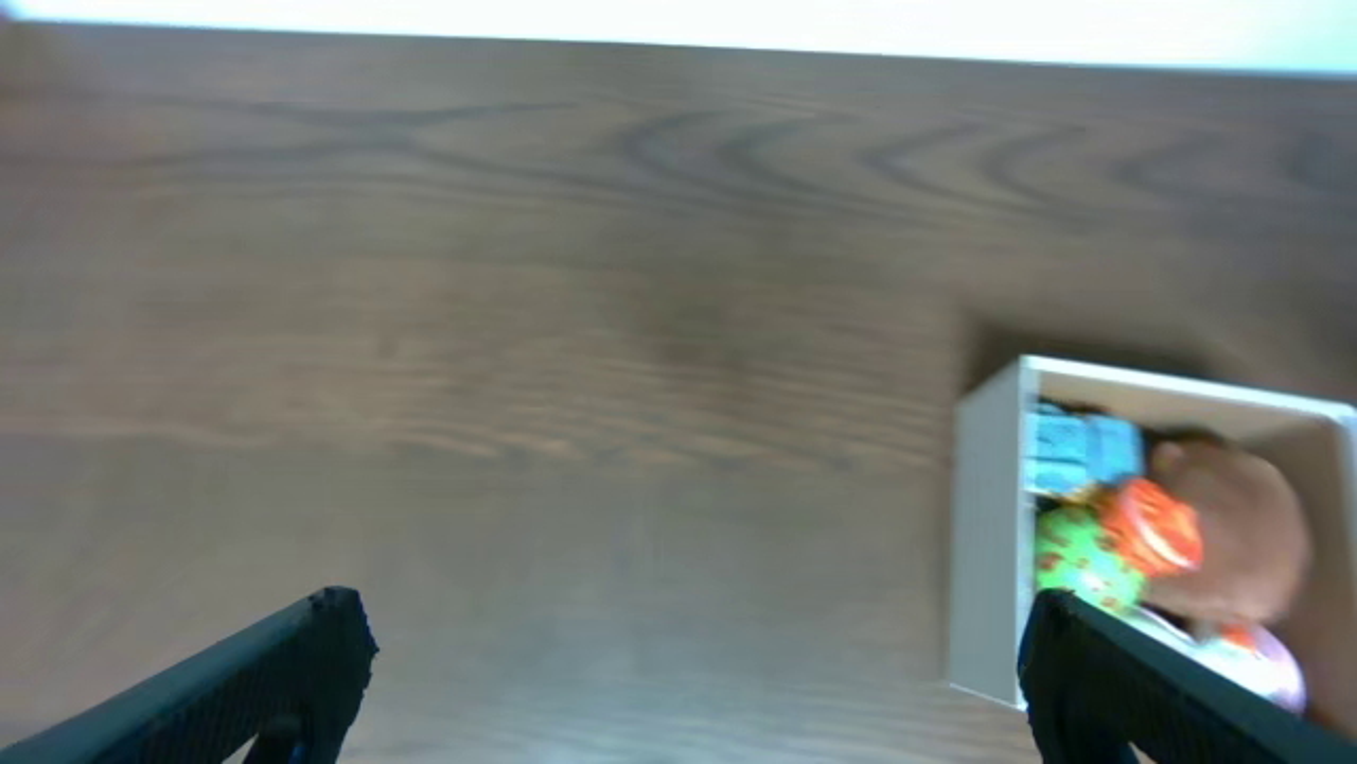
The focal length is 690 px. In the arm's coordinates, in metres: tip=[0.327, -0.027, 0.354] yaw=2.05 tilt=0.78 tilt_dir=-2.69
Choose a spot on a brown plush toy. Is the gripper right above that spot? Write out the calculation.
Brown plush toy: pixel (1237, 593)
Spot straight below the gripper: (665, 616)
Error right in the picture ≈ 0.314 m
Error up in the picture ≈ 0.013 m
Picture right, in the arm's axes = (cos(yaw), sin(yaw)) = (cos(2.05), sin(2.05)) = (-0.461, 0.887)
Picture up, in the arm's axes = (-sin(yaw), cos(yaw)) = (-0.887, -0.461)
Move = error right × picture right + error up × picture up = 0.314 × (-0.461, 0.887) + 0.013 × (-0.887, -0.461) = (-0.156, 0.273) m
New position = tip + move = (0.327, -0.027) + (-0.156, 0.273) = (0.171, 0.246) m
Distance to move = √((-0.156)² + 0.273²) = 0.314 m
Lined up (within 0.02 m)? 0.314 ≥ 0.02, so no
